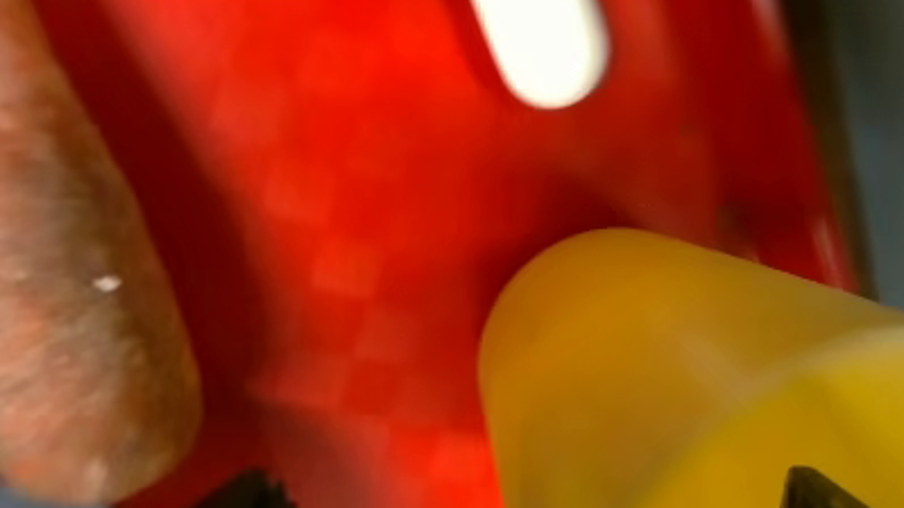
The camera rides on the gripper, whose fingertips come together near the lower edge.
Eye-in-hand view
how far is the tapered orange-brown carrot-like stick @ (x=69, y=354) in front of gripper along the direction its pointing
0.024 metres or so.
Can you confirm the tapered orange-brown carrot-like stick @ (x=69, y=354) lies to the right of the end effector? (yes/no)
no
